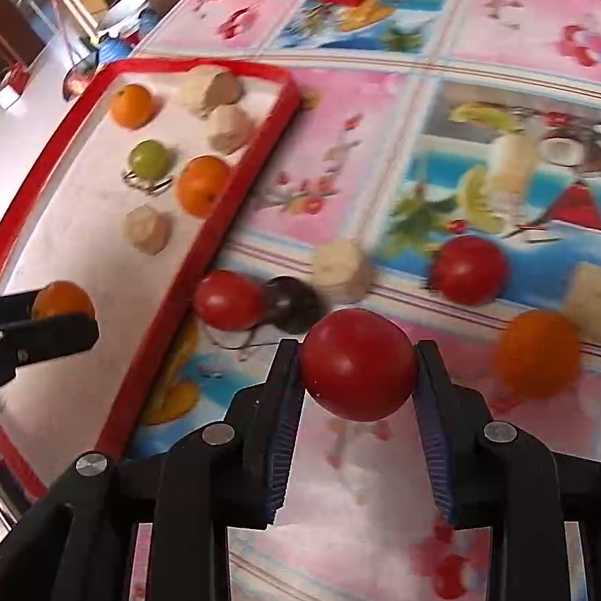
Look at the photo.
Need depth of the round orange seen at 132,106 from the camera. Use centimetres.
28.0
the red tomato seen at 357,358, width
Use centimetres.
3.0
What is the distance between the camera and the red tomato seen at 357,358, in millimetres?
99
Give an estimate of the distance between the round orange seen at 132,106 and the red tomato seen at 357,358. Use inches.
11.0
